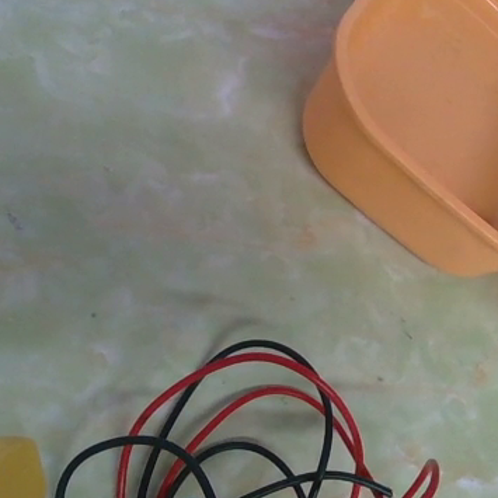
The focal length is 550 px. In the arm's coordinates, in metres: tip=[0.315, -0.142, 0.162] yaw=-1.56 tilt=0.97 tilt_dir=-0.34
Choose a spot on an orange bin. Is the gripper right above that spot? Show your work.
Orange bin: at (469, 104)
Where the gripper would land: (167, 456)
Offset right in the image ≈ 0.176 m
Offset up in the image ≈ 0.224 m
Image right, in the arm's axes = (cos(yaw), sin(yaw)) = (cos(-1.56), sin(-1.56)) = (0.011, -1.000)
Image up, in the arm's axes = (-sin(yaw), cos(yaw)) = (1.000, 0.011)
Move = offset right · image right + offset up · image up = 0.176 · (0.011, -1.000) + 0.224 · (1.000, 0.011) = (0.226, -0.174) m
New position = tip + move = (0.315, -0.142) + (0.226, -0.174) = (0.541, -0.316) m
Distance to move = √(0.226² + (-0.174)²) = 0.285 m
Lined up (within 0.02 m)? 0.285 ≥ 0.02, so no
